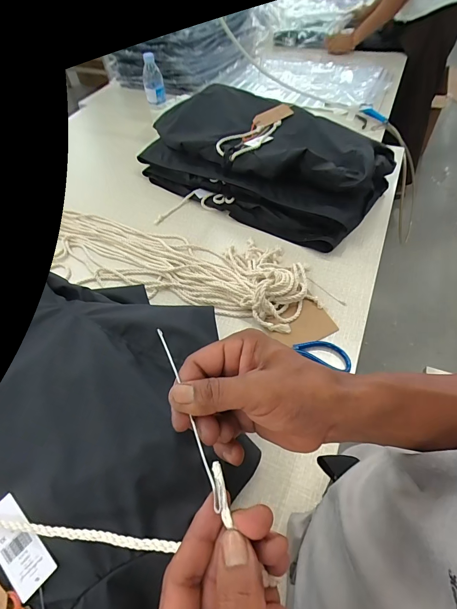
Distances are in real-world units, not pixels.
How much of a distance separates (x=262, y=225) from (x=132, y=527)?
647 mm

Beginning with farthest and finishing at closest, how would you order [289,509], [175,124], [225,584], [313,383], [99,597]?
1. [175,124]
2. [289,509]
3. [99,597]
4. [313,383]
5. [225,584]

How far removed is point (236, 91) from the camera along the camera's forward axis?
0.95 m

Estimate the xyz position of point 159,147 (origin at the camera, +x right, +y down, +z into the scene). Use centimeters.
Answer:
(-19.1, -43.5, 91.0)

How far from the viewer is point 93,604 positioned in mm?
269

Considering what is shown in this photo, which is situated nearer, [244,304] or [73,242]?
[244,304]

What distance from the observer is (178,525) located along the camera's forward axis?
1.020ft

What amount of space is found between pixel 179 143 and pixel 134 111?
0.59 m

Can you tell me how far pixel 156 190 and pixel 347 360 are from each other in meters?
0.69

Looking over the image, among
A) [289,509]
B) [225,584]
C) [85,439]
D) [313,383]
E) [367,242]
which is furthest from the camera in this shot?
[367,242]

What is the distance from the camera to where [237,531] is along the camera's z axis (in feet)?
0.58

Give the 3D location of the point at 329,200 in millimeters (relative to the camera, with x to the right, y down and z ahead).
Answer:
(218, -224, 707)

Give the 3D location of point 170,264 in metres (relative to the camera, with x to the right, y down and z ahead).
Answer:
(-0.127, -0.088, 0.717)

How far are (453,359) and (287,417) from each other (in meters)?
1.49

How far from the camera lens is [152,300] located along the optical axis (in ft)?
2.25

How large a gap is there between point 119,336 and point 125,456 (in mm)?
137

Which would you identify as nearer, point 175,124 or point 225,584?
point 225,584

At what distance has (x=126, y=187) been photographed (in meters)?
0.98

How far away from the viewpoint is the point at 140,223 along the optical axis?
0.84 metres

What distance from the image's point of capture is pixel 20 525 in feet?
0.95

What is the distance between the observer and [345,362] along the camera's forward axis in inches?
21.90

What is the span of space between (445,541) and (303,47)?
2.01 metres

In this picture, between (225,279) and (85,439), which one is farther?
(225,279)
